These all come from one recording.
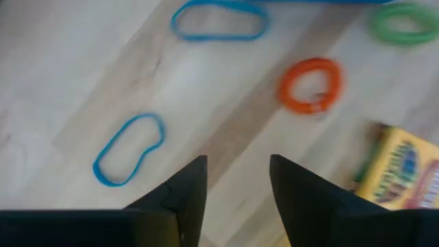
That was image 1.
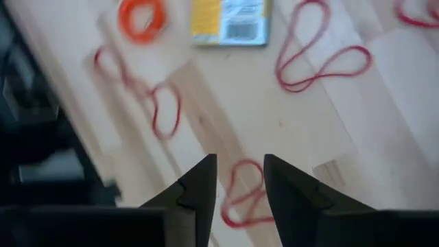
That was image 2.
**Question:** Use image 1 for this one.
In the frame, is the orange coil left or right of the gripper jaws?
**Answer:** Right

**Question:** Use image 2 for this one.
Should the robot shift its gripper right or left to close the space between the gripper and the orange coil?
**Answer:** Left

